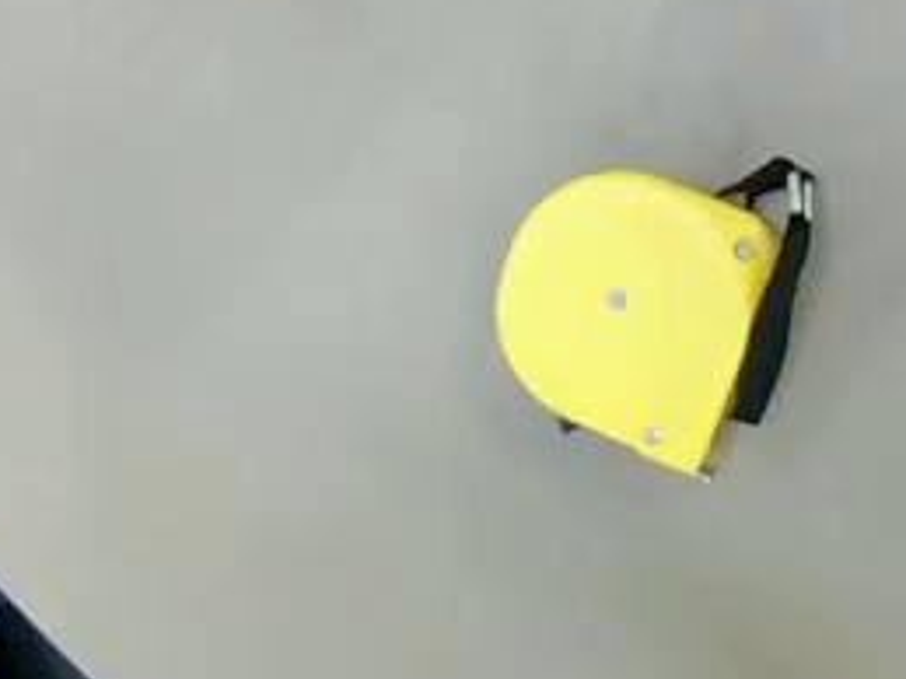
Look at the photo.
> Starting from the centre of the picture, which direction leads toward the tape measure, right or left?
Right.
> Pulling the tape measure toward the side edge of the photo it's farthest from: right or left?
Left.
